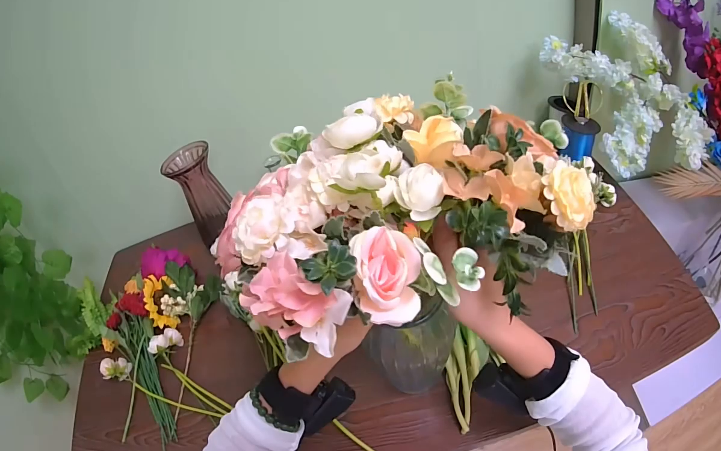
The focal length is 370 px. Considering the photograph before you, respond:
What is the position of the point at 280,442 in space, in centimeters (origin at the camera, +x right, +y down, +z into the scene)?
(-7.7, 20.1, 29.9)

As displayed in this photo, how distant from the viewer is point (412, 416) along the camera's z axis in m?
0.423

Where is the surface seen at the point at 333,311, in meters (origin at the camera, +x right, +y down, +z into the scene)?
(-0.015, 0.048, 0.204)

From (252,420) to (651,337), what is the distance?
553 mm

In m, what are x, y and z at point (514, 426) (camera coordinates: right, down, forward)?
(0.188, 0.239, 0.372)

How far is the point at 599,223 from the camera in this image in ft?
1.900

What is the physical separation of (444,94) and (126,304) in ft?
2.026

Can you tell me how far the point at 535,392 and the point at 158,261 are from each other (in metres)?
0.631

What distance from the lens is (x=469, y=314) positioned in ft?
0.896

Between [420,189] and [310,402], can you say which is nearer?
[420,189]

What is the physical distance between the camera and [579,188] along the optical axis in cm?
18.6

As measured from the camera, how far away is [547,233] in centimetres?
22.1

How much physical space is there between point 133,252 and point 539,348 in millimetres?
827

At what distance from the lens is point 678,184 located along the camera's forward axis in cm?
60.3

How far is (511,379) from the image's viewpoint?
30.4 centimetres

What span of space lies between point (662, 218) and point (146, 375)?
1.277 metres

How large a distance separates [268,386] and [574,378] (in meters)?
0.277

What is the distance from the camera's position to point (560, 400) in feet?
0.855

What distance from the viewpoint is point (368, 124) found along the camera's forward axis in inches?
9.81
